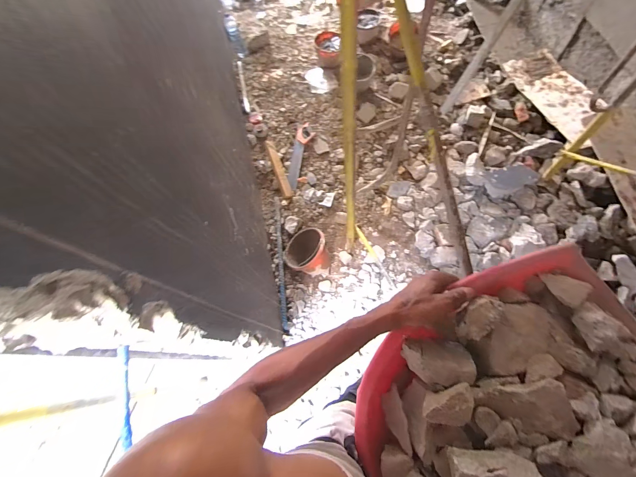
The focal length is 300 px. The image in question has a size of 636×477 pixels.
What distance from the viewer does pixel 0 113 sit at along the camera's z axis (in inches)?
16.01

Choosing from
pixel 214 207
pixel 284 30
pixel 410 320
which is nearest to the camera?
pixel 410 320

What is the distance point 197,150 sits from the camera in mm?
1063

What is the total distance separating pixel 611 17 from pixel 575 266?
1978 millimetres

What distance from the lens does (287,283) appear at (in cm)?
160.3

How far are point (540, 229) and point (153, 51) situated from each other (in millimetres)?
1862

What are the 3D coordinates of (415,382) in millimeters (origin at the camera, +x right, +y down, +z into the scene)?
(152, 225, 477)

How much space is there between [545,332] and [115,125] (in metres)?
0.850

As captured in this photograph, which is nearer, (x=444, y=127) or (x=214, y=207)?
(x=214, y=207)

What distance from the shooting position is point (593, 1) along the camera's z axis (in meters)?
1.628

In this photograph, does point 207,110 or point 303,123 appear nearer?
point 207,110

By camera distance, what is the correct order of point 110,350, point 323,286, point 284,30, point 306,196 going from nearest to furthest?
point 110,350, point 323,286, point 306,196, point 284,30

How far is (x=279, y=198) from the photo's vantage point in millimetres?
1845

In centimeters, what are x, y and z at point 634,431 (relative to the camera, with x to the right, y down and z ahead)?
(39.4, 24.0, 37.9)

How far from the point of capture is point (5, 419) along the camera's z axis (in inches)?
23.46

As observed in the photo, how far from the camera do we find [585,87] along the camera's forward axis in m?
1.790

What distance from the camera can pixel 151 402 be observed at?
101.8 cm

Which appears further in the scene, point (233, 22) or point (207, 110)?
point (233, 22)

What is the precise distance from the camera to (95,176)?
52.2 cm

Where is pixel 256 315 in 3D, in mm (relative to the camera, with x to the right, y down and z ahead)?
(-263, 327, 1297)

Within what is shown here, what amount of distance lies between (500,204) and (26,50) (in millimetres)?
1891

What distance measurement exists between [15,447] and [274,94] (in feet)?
7.587

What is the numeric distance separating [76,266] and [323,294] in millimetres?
1270
